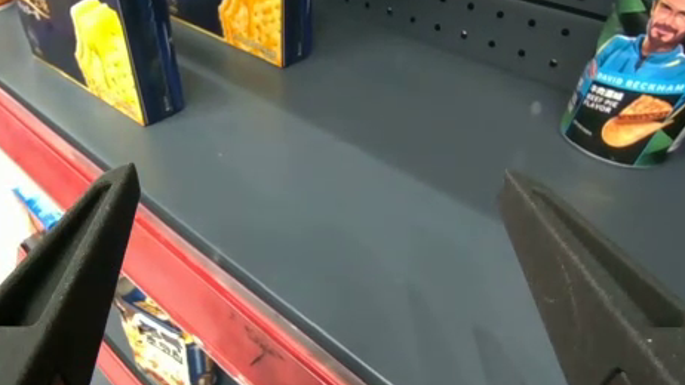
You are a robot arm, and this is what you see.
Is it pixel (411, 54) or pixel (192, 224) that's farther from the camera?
pixel (411, 54)
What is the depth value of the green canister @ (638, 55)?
about 30.4 cm
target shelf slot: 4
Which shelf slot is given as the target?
slot 4
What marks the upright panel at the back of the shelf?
rows of small holes
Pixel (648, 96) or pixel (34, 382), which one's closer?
pixel (34, 382)
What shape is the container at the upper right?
a cylinder
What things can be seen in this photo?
There are dark blue boxes with cracker pictures, a can-shaped container, a grey shelf with a red front edge, some packages lower down and two dark gripper fingers.
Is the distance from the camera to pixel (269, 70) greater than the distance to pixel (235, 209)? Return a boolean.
true
